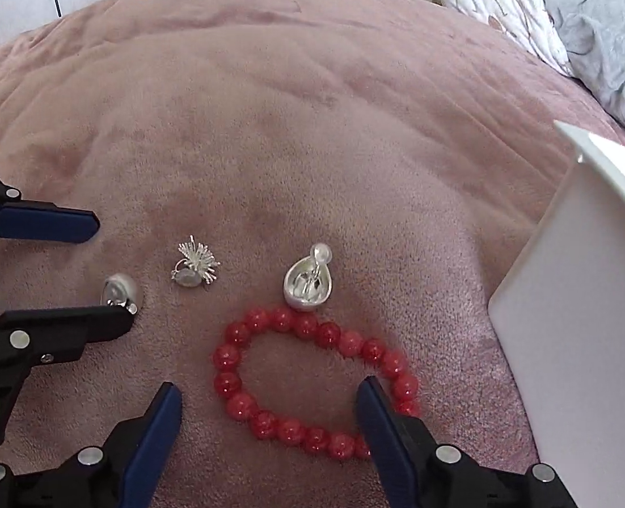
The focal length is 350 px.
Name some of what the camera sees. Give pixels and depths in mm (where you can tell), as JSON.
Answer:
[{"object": "white box", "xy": [611, 317]}, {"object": "spiky silver earring", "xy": [195, 265], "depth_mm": 135}, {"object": "red bead bracelet", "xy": [305, 379]}]

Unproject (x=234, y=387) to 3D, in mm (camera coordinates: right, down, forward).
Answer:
(-26, 45, 111)

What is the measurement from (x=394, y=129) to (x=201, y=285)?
174 mm

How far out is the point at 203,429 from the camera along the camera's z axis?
0.334ft

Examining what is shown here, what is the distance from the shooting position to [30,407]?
0.091m

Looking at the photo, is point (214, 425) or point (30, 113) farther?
point (30, 113)

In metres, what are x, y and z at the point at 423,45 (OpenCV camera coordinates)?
(0.142, -0.256, 0.357)

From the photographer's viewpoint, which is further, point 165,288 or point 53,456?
point 165,288

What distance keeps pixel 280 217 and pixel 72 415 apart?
0.123 m

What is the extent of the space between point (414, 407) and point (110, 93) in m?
0.279

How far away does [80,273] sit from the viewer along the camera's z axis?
130 millimetres

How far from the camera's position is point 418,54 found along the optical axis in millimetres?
334

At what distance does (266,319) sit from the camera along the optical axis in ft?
0.424

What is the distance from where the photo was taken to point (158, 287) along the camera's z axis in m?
0.131

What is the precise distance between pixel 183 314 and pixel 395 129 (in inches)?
7.41

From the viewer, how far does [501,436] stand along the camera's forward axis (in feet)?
0.367

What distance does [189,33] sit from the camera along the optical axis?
28.9 cm

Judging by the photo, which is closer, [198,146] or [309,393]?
[309,393]
